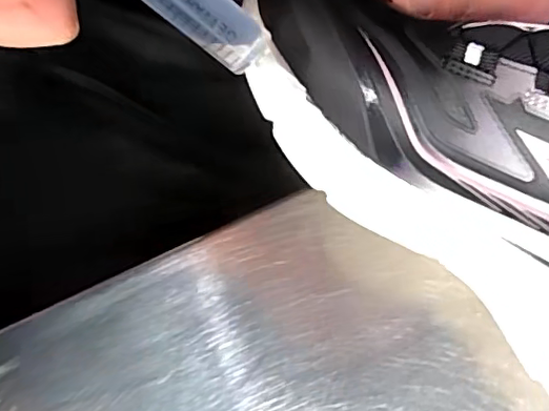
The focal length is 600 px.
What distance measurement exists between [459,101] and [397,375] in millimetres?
134

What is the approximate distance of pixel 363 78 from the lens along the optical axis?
0.626 feet

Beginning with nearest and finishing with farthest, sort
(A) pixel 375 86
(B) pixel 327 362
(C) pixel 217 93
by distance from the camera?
(A) pixel 375 86, (B) pixel 327 362, (C) pixel 217 93

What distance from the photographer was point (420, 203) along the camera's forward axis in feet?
0.66

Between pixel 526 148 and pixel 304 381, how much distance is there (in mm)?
148

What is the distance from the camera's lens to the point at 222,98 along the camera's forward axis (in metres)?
0.45

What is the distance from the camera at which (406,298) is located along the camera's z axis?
27.3 cm

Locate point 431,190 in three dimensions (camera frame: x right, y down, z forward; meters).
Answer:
(0.053, -0.005, 0.195)

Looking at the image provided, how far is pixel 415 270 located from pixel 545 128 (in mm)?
121

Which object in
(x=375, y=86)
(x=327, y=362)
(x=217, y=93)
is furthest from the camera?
(x=217, y=93)

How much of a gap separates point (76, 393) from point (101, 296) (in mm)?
41

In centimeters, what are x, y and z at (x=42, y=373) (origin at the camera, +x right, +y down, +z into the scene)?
(-9.5, 7.1, 29.3)

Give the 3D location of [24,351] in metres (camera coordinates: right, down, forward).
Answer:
(-0.104, 0.062, 0.298)

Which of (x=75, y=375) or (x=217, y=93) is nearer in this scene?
(x=75, y=375)

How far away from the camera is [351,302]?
279 mm

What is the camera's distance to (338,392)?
266 millimetres

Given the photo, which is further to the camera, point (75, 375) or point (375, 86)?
point (75, 375)

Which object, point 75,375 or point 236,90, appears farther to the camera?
point 236,90

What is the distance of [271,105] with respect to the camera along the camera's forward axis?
21.0 cm

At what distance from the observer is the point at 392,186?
0.20 m

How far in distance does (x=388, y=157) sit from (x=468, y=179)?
2.7 centimetres

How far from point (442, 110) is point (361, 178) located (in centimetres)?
3.8

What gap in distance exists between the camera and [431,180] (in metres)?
0.19
